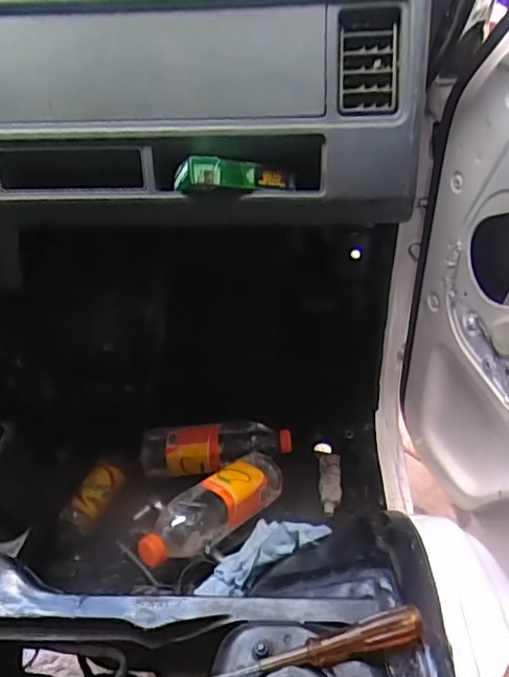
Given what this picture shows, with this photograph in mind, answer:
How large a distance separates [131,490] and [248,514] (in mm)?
206

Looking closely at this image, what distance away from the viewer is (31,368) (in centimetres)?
90.7

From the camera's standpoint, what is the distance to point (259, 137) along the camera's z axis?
51.7 cm

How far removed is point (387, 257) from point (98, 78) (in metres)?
0.52

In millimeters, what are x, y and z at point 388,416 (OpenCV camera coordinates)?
(246, 143, 1057)

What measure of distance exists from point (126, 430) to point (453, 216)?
0.60m

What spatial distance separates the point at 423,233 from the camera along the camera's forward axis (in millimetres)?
841

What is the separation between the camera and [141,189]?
548 millimetres

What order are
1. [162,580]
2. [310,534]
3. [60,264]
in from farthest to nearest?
[60,264]
[162,580]
[310,534]

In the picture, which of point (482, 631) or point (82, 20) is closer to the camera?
point (82, 20)

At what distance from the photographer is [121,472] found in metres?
0.93

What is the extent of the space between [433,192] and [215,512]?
21.42 inches

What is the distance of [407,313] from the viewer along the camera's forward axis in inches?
37.03

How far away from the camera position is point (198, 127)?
1.720 ft

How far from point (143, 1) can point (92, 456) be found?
660mm

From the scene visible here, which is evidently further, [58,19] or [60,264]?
[60,264]

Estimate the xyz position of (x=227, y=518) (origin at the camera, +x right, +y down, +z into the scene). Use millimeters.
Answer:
(-39, 263, 839)

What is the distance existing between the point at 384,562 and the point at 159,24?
556 mm

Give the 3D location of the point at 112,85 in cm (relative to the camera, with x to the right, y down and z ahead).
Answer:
(-13.0, -23.3, 54.8)

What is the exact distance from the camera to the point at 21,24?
1.719 feet

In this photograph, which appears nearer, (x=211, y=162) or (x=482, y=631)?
(x=211, y=162)

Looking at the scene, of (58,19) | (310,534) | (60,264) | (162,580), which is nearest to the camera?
(58,19)

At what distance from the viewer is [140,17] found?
52.1 cm
